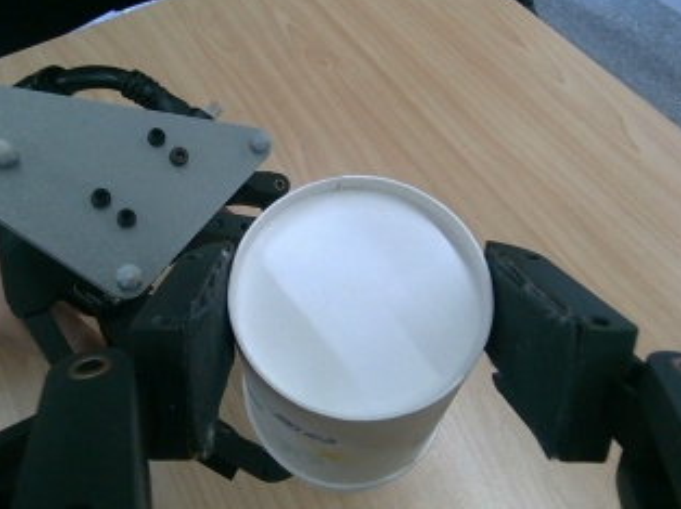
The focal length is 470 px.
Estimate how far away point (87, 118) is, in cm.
10.8
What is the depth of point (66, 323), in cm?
17.3
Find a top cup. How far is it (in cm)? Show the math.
Location: (361, 304)
Opposite edges: (232, 262), (458, 389)
Size in the image = √((458 − 232)² + (389 − 262)²) = 259 px
Actual size ≈ 4.7 cm
Depth = focal length × actual size / size in the image = 470 × 4.7 / 259 = 8.5 cm
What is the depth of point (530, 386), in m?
0.081
